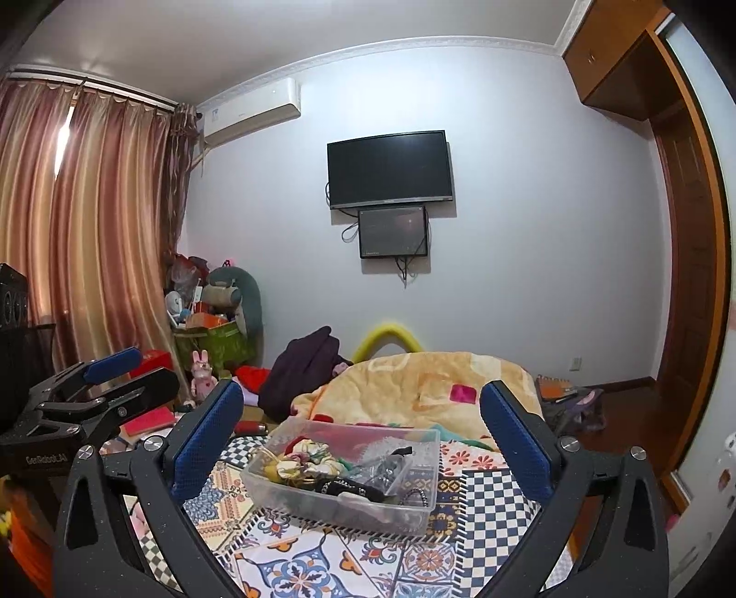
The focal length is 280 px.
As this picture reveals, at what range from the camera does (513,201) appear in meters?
1.415

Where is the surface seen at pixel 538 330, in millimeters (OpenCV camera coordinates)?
(1105, 158, 1503)

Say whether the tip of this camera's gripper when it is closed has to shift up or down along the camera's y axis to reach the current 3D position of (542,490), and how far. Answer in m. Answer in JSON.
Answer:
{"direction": "down", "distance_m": 0.019}

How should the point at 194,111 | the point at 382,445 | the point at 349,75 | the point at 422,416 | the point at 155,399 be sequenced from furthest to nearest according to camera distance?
the point at 194,111
the point at 349,75
the point at 422,416
the point at 382,445
the point at 155,399

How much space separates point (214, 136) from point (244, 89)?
1.563ft

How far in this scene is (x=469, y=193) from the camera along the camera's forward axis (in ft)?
4.856

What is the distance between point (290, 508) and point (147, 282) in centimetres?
187.3

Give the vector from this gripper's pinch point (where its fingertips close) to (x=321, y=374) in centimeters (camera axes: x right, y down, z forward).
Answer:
(-14.5, 22.2, 91.6)

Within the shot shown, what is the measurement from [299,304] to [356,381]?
102.6cm

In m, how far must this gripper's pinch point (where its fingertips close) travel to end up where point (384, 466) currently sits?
0.242

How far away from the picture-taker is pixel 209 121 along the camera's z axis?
5.556 feet

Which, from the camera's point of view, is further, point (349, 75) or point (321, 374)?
point (349, 75)

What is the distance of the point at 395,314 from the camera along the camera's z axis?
5.672ft

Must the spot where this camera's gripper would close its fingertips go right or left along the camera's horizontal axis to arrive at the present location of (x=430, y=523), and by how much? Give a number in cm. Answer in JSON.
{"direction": "right", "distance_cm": 9.3}

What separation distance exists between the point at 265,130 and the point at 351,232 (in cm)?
106.0

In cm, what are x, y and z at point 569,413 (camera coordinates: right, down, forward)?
(111.4, 57.5, 112.4)

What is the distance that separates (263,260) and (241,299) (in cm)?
31.3

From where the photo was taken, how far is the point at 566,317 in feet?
4.709

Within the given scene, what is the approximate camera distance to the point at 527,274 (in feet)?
4.817

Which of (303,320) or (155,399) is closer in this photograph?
(155,399)

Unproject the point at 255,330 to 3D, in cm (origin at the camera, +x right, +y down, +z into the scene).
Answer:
(-69.9, 17.0, 183.0)

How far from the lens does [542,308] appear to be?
4.835ft

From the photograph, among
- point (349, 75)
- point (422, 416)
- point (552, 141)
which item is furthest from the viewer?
point (349, 75)

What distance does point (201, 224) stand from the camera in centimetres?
199.8

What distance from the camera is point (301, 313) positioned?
6.204ft

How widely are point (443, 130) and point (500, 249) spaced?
76.9 cm

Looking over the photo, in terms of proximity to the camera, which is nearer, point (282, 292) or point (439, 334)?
point (439, 334)
